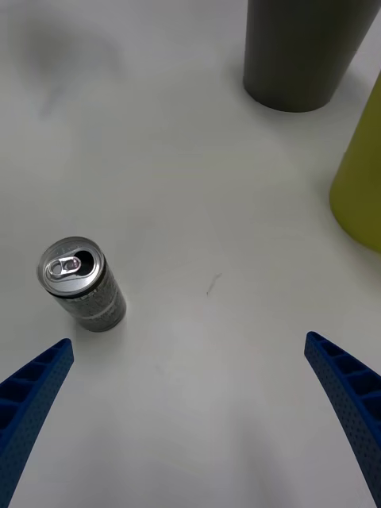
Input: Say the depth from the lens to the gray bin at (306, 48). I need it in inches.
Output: 16.2
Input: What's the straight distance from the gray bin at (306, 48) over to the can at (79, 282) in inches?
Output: 16.6
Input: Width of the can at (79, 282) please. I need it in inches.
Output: 2.0
